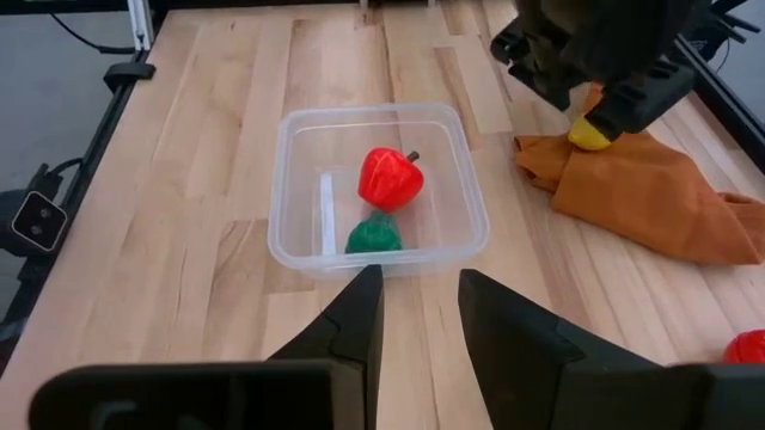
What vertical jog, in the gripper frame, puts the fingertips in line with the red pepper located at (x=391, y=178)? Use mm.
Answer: 33 down
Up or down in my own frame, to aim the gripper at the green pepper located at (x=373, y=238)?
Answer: down
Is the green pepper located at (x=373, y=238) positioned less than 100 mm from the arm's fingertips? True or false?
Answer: false
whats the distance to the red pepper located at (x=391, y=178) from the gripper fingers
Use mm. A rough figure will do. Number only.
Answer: 249
